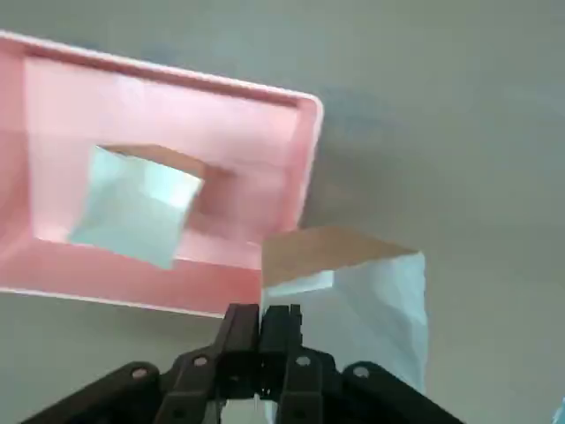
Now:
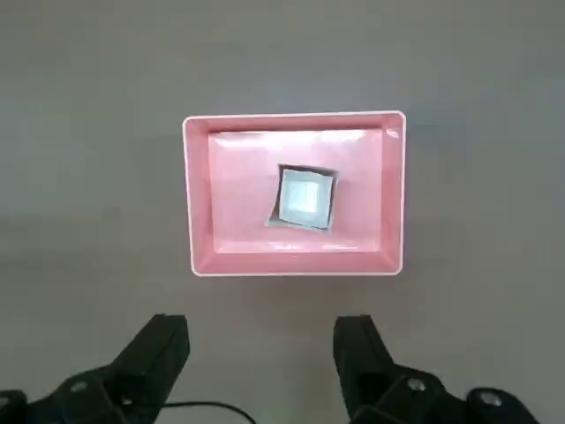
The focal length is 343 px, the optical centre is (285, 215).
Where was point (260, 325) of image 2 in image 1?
[96, 336]
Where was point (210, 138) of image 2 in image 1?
[28, 64]
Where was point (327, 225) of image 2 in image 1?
[167, 252]
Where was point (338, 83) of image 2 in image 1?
[242, 22]
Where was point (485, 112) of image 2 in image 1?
[435, 115]
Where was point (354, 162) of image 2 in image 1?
[248, 148]
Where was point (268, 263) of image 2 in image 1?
[97, 273]
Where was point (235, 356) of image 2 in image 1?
[59, 368]
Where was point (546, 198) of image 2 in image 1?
[475, 238]
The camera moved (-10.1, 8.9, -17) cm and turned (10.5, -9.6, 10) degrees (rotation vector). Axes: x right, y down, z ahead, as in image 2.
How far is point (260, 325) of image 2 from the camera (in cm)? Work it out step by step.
In image 1: (96, 336)
Lens distortion: small
With the camera's turn undone = (96, 336) rotated by (-10.5, 9.6, -10) degrees = (181, 428)
Parallax in y = 428 - 325 = 103 px
Pixels from centre = 428 - 215 = 213 px
Depth = (focal length · move down - pixels from centre · move ahead) / parallax = (343 · 8.9 - 213 · (-17)) / 103 = (3052.7 - (-3621)) / 103 = 6673.7 / 103 = 64.8 cm
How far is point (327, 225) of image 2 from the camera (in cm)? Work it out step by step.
In image 1: (167, 252)
Lens distortion: small
With the camera's turn undone = (167, 252) rotated by (-10.5, 9.6, -10) degrees = (238, 330)
Parallax in y = 330 - 225 = 105 px
Pixels from centre = 330 - 215 = 115 px
Depth = (focal length · move down - pixels from centre · move ahead) / parallax = (343 · 8.9 - 115 · (-17)) / 105 = (3052.7 - (-1955)) / 105 = 5007.7 / 105 = 47.7 cm
